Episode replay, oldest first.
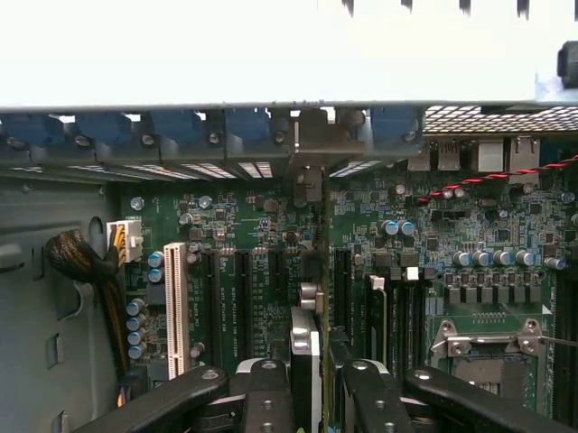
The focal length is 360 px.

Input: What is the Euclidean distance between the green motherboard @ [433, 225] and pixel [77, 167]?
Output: Approx. 19.5 centimetres.
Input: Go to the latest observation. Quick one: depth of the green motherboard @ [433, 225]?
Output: Approx. 22.4 centimetres.
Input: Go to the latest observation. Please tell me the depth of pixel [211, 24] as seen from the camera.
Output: Approx. 6.9 centimetres.
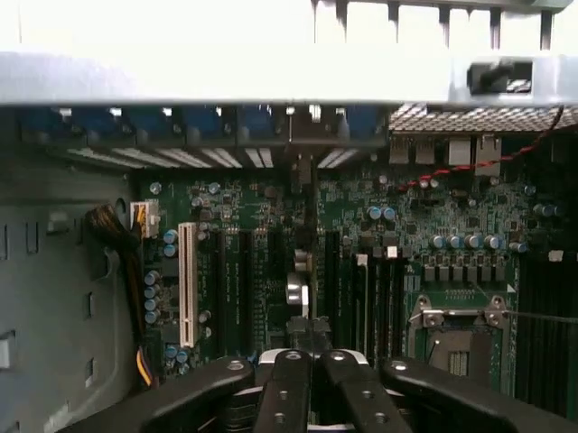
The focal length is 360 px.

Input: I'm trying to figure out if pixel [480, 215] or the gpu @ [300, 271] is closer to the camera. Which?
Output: The gpu @ [300, 271].
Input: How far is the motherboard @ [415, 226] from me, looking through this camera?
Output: Approx. 25.7 centimetres.
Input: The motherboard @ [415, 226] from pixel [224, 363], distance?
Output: Approx. 19.4 centimetres.
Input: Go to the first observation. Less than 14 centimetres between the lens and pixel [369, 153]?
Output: Yes.
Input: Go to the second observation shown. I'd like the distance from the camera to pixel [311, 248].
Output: Approx. 19.0 centimetres.
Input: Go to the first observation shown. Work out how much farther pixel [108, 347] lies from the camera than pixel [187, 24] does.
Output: Approx. 14.5 centimetres.
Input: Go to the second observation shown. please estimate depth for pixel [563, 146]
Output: Approx. 23.3 centimetres.
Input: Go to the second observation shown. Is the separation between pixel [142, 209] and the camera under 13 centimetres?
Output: No.
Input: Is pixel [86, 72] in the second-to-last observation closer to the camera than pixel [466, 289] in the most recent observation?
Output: Yes.
